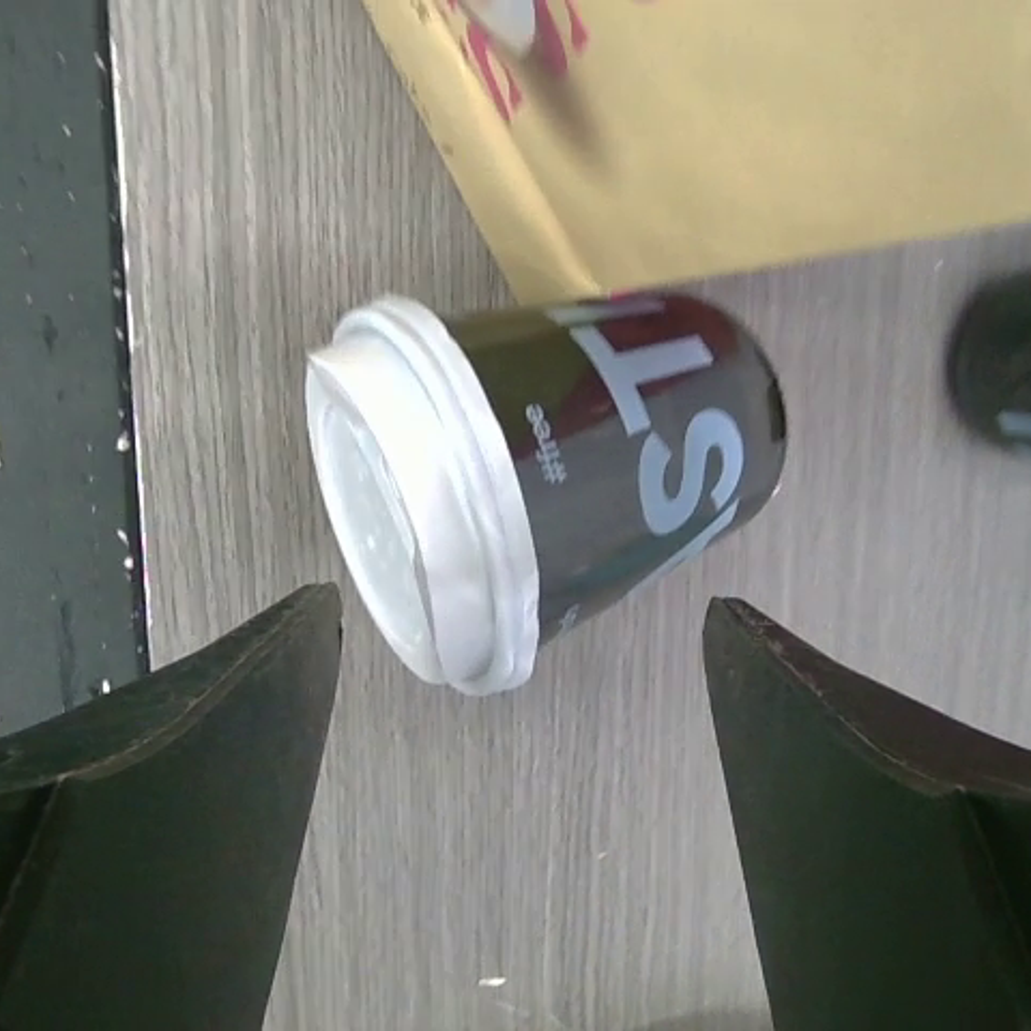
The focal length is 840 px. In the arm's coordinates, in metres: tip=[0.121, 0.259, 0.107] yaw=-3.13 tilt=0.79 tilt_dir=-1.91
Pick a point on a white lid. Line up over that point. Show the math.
White lid: at (424, 503)
Where the gripper would land: (503, 604)
Gap right in the picture: about -0.014 m
Gap up in the picture: about 0.019 m
Picture right, in the arm's axes = (cos(yaw), sin(yaw)) = (cos(-3.13), sin(-3.13)) = (-1.000, -0.012)
Picture up, in the arm's axes = (-sin(yaw), cos(yaw)) = (0.012, -1.000)
Move = gap right * picture right + gap up * picture up = -0.014 * (-1.000, -0.012) + 0.019 * (0.012, -1.000) = (0.014, -0.019) m
New position = tip + move = (0.121, 0.259) + (0.014, -0.019) = (0.135, 0.240) m
Distance to move = sqrt(0.014^2 + (-0.019)^2) = 0.024 m
Lined up before the move (within 0.02 m)? 0.024 >= 0.02, so no
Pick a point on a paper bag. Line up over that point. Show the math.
Paper bag: at (666, 140)
Where the gripper would land: (503, 604)
Gap right in the picture: about 0.015 m
Gap up in the picture: about 0.076 m
Picture right, in the arm's axes = (cos(yaw), sin(yaw)) = (cos(-3.13), sin(-3.13)) = (-1.000, -0.012)
Picture up, in the arm's axes = (-sin(yaw), cos(yaw)) = (0.012, -1.000)
Move = gap right * picture right + gap up * picture up = 0.015 * (-1.000, -0.012) + 0.076 * (0.012, -1.000) = (-0.014, -0.076) m
New position = tip + move = (0.121, 0.259) + (-0.014, -0.076) = (0.107, 0.183) m
Distance to move = sqrt((-0.014)^2 + (-0.076)^2) = 0.077 m
Lined up before the move (within 0.02 m)? 0.077 >= 0.02, so no
